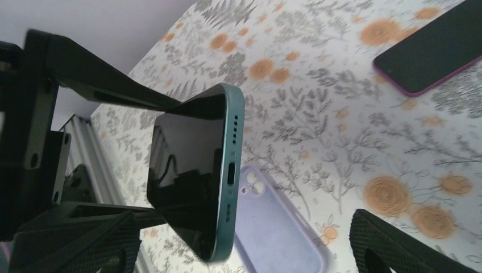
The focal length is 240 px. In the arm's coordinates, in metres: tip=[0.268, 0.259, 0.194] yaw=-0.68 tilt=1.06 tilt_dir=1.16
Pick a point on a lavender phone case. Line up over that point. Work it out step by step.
Lavender phone case: pixel (284, 227)
Going straight down, the gripper lands at: (246, 225)
Gap right in the picture ≈ -0.042 m, ignoring height (the point only appears right of the landing spot because of the viewpoint)
Gap up in the picture ≈ 0.036 m
Picture right, in the arm's axes = (cos(yaw), sin(yaw)) = (cos(-0.68), sin(-0.68)) = (0.778, -0.629)
Picture up, in the arm's axes = (-sin(yaw), cos(yaw)) = (0.629, 0.778)
Move = gap right × picture right + gap up × picture up = -0.042 × (0.778, -0.629) + 0.036 × (0.629, 0.778) = (-0.010, 0.054) m
New position = tip + move = (0.268, 0.259) + (-0.010, 0.054) = (0.258, 0.313) m
Length of the move = √((-0.010)² + 0.054²) = 0.055 m
Lined up to begin with (within 0.02 m)? 0.055 ≥ 0.02, so no
